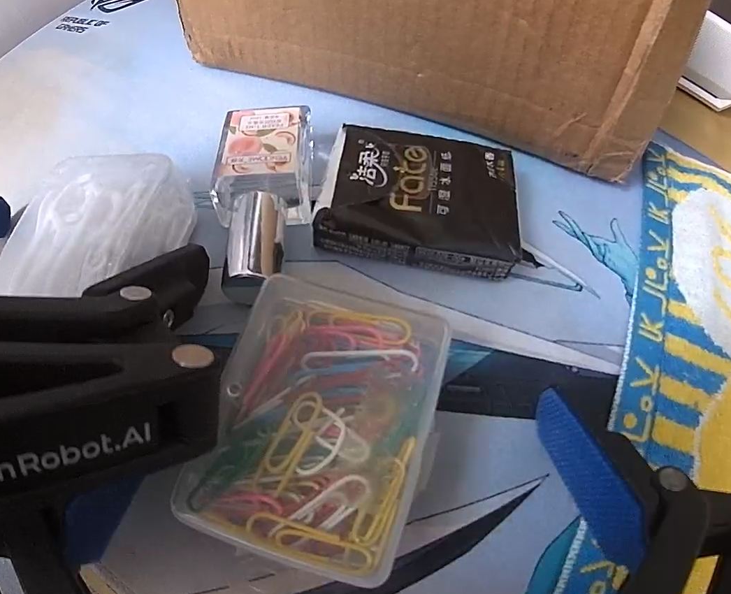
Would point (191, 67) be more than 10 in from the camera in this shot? No
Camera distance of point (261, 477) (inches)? Maybe 3.5 in.
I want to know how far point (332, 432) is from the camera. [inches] Roughly 3.7 in from the viewpoint.
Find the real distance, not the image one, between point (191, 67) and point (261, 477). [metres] Close to 0.210 m.
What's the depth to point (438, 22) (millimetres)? Close to 127 mm.
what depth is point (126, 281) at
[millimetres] That's 89 mm.
